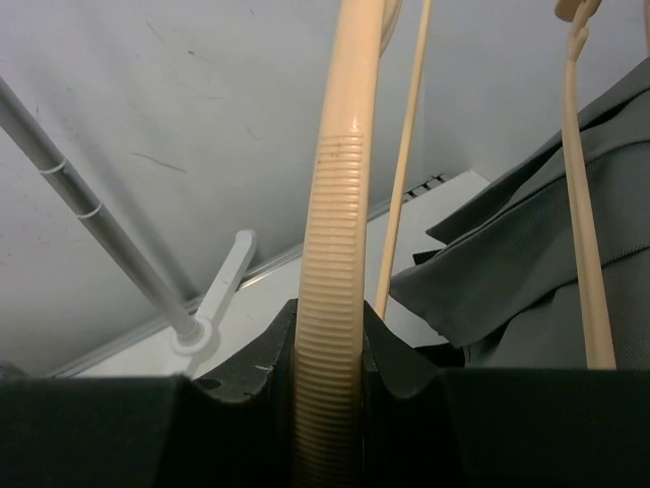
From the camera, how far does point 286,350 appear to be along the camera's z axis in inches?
3.79

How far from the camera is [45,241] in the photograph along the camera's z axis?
527 millimetres

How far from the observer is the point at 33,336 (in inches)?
23.41

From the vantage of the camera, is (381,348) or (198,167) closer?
(381,348)

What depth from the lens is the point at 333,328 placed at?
9.9 cm

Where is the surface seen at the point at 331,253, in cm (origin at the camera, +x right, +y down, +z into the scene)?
(0.2, 0.2, 10.5)

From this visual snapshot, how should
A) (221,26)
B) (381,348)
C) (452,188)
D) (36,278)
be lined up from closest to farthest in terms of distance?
1. (381,348)
2. (221,26)
3. (36,278)
4. (452,188)

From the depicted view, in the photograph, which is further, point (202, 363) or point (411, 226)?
point (411, 226)

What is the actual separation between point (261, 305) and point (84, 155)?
29.0 cm

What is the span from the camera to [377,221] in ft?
2.054

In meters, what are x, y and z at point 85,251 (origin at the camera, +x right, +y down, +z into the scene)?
(-0.332, 0.006, 0.559)

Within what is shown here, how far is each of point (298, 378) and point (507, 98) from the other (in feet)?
1.840

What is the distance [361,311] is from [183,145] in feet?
1.635

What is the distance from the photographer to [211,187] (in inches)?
23.19

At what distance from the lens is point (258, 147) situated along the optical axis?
0.585 metres

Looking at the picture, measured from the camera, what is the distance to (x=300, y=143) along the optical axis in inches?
24.03

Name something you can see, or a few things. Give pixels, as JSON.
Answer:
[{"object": "pale tan hanger", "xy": [335, 255]}, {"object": "grey garment", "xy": [548, 264]}]

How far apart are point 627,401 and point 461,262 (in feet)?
0.840
